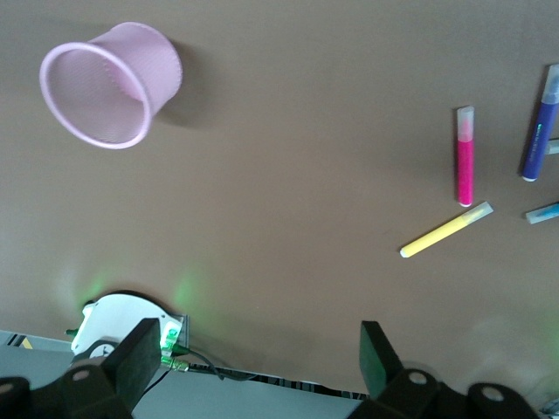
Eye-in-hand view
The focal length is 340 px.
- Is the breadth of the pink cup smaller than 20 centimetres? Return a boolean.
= true
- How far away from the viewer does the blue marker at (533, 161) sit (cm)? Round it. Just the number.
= 38
